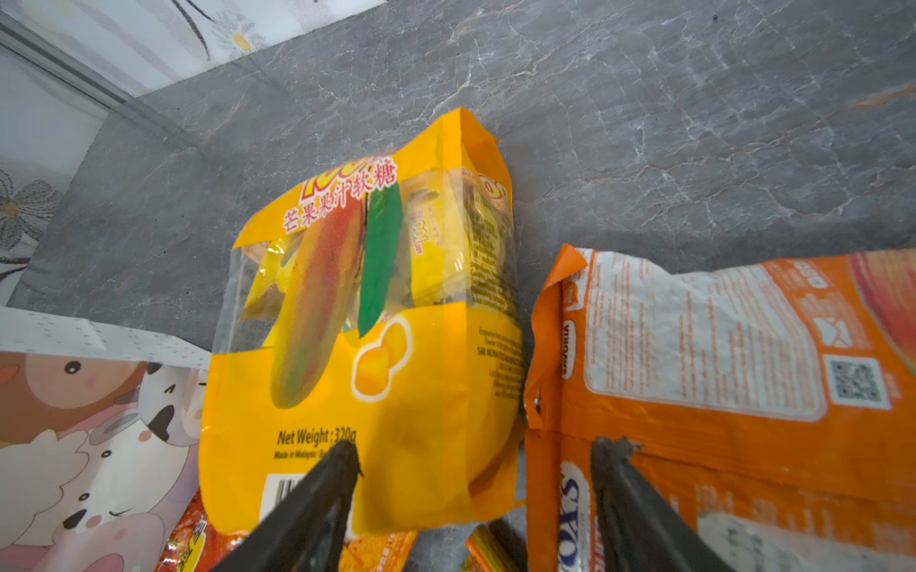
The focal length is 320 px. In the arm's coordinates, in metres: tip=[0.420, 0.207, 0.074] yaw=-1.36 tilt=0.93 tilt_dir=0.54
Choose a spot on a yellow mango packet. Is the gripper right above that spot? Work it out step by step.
Yellow mango packet: at (411, 388)
Spot straight below the gripper: (466, 459)
Error right in the image ≈ -0.013 m
Error up in the image ≈ 0.018 m
Image right, in the arm's axes = (cos(yaw), sin(yaw)) = (cos(-1.36), sin(-1.36)) = (0.209, -0.978)
Image up, in the arm's axes = (-sin(yaw), cos(yaw)) = (0.978, 0.209)
Move = error right × image right + error up × image up = -0.013 × (0.209, -0.978) + 0.018 × (0.978, 0.209) = (0.015, 0.016) m
Target = tip + move = (0.420, 0.207) + (0.015, 0.016) = (0.435, 0.223) m
Distance to move = √(0.015² + 0.016²) = 0.022 m
Lined up (within 0.02 m)? 0.022 ≥ 0.02, so no
